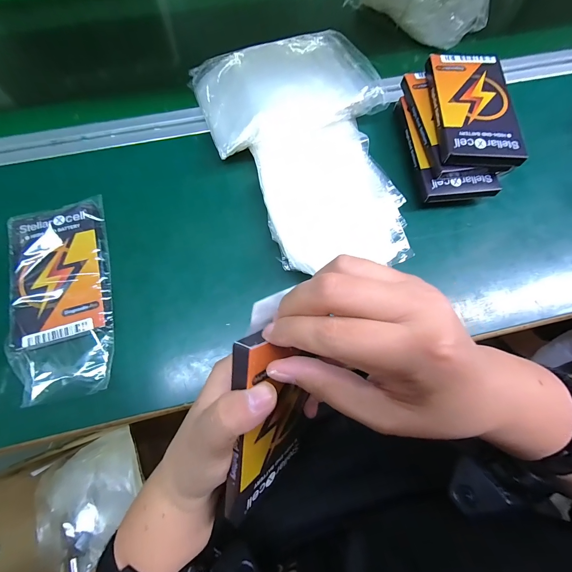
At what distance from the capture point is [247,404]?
5.77 inches

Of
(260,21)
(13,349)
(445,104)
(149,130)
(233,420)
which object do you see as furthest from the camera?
(260,21)

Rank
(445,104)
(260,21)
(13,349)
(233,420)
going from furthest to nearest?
(260,21) > (445,104) > (13,349) > (233,420)

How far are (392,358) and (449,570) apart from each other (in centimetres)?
13.2

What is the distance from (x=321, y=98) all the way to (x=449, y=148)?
14.4 cm

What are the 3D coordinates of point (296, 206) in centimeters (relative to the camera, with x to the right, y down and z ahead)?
(1.1, -8.4, 30.6)

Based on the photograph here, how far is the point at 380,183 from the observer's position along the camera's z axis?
1.051 feet

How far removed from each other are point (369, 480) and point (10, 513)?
0.81m

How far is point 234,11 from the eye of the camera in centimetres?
51.9

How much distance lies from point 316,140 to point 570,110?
1.115ft

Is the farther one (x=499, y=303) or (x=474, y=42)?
(x=474, y=42)

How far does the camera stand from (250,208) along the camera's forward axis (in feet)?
1.05

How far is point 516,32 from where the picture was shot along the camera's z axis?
2.179 feet

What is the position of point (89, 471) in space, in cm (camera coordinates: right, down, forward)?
(-54.4, 51.3, 79.4)

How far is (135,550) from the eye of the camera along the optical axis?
0.18 m

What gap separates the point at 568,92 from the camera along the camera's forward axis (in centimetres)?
37.8

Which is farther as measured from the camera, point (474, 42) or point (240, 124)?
point (474, 42)

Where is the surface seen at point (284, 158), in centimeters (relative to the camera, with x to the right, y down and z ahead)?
(-0.2, -13.9, 31.8)

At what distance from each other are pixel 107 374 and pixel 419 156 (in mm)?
373

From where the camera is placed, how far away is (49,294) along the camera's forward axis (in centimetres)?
27.1

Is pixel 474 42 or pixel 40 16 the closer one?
pixel 40 16

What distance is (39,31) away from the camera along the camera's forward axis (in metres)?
0.56

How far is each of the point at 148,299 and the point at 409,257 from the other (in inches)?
10.49
